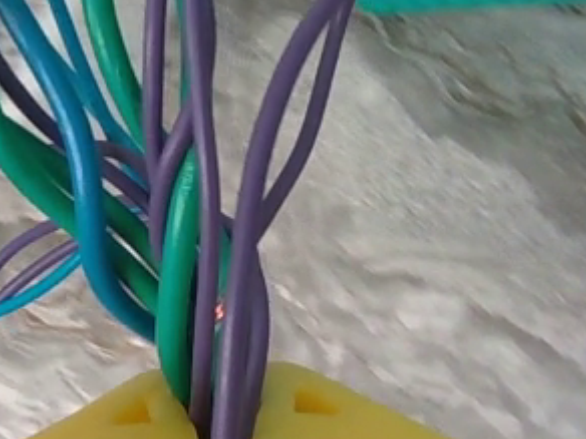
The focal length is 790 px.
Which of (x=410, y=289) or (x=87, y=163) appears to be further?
(x=410, y=289)

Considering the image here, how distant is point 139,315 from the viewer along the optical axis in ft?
0.314

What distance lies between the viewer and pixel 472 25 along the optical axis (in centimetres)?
31.4

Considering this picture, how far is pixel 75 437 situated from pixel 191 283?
0.062 ft

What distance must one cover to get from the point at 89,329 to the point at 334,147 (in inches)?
5.10

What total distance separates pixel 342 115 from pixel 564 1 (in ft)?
0.311

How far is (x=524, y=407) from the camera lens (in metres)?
0.265

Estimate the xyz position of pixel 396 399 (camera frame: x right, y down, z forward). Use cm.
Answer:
(3.4, 6.0, 28.1)

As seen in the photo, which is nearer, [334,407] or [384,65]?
[334,407]

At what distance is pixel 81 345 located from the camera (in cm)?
33.4

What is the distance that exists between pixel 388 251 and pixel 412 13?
10.3 cm

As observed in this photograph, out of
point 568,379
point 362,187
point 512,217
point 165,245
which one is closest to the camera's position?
point 165,245

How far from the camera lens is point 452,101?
307 millimetres

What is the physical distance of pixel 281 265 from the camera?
0.312 meters

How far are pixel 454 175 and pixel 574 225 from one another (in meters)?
0.045

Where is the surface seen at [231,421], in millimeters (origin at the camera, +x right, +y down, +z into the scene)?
(-6, 18, 74)

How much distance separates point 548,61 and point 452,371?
0.120 m

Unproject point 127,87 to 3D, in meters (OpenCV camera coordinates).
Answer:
(-0.020, -0.016, 0.091)

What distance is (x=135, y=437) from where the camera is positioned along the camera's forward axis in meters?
0.077

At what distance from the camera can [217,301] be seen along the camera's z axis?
0.269 ft

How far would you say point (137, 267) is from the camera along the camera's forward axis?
95 mm

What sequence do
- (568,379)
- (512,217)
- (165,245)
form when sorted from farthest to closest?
1. (512,217)
2. (568,379)
3. (165,245)

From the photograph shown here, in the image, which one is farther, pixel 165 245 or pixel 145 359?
pixel 145 359
